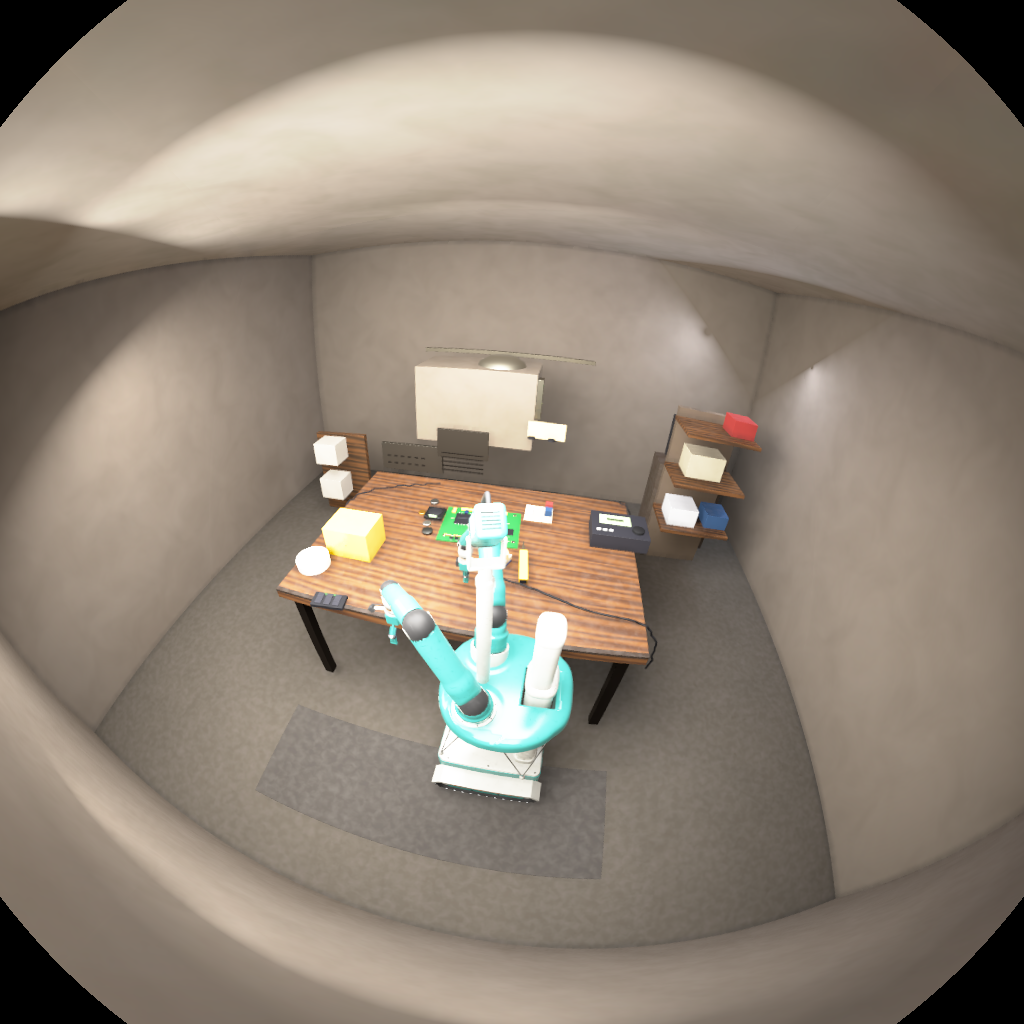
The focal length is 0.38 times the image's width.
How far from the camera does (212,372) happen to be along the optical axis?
2397 mm

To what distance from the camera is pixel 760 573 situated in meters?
3.010

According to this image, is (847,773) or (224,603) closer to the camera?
(847,773)

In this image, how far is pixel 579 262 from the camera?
302.5 cm

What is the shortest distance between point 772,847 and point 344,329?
5.680 m

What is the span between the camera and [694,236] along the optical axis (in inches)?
63.55

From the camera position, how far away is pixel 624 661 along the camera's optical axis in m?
1.623

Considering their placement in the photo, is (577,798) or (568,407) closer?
(577,798)

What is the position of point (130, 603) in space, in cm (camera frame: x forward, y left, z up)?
(178.7, 280.5, -67.3)

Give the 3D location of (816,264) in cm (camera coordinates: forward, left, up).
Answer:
(124.7, -156.3, 127.0)

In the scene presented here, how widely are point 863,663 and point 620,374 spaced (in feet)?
10.592

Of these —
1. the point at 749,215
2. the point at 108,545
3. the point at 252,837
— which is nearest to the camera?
the point at 749,215

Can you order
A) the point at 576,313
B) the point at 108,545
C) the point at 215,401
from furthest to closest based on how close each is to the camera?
1. the point at 576,313
2. the point at 215,401
3. the point at 108,545

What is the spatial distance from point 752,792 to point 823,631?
118.5cm

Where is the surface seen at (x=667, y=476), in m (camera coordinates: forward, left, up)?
(3.042, -1.300, 0.297)

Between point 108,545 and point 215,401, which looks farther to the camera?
point 215,401

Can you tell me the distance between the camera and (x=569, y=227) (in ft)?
6.787

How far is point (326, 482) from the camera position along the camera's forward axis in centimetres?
333.7

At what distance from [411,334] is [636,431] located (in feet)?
8.391

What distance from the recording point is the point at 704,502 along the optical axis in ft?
9.739

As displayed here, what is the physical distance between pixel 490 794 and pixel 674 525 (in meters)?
2.335

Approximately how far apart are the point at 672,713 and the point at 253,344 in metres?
4.535

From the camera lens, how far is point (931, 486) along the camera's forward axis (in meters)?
1.159
